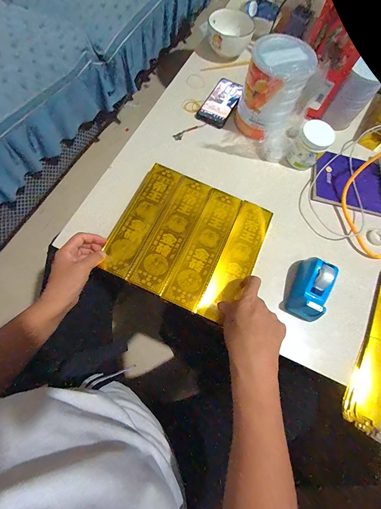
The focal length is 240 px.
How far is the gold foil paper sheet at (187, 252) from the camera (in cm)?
45.5
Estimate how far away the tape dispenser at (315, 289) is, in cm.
43.9
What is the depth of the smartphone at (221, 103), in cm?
61.4
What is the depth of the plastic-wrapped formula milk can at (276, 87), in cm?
52.6
